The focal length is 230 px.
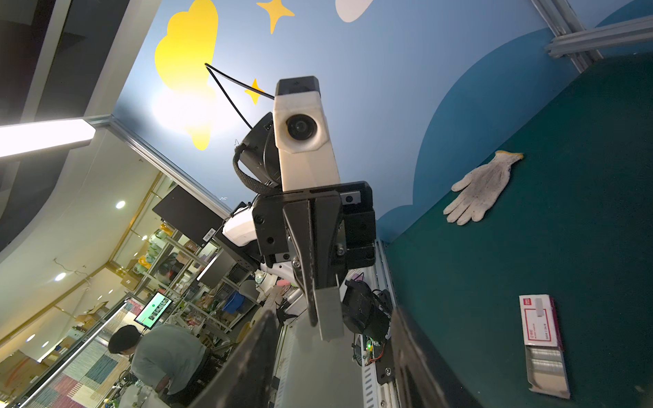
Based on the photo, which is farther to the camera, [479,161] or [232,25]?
[479,161]

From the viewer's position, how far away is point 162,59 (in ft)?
2.152

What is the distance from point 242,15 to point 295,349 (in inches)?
39.41

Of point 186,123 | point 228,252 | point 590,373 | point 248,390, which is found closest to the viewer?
point 248,390

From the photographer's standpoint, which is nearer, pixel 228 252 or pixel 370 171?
pixel 228 252

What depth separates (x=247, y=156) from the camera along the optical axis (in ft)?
0.795

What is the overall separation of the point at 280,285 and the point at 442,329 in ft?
2.472

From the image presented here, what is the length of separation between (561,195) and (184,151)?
0.980m

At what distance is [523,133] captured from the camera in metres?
0.590

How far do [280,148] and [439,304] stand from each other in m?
0.501

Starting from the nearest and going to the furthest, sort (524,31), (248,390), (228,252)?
(248,390)
(228,252)
(524,31)

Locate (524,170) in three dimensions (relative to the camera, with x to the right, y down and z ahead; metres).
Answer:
(0.458, -0.073, 0.522)

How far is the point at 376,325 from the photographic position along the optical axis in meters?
0.531

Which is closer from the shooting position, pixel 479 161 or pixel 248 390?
pixel 248 390

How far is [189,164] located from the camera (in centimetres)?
78.0

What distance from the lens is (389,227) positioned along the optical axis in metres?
0.820

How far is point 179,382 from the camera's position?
230.2 centimetres

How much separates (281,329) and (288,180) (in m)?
1.033

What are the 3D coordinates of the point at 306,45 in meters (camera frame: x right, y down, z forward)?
(-0.056, -0.411, 0.616)

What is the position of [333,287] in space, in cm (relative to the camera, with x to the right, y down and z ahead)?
(0.4, 4.1, 12.7)

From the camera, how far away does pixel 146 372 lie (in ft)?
7.279

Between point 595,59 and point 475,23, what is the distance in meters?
0.299

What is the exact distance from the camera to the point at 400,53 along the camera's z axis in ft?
1.993
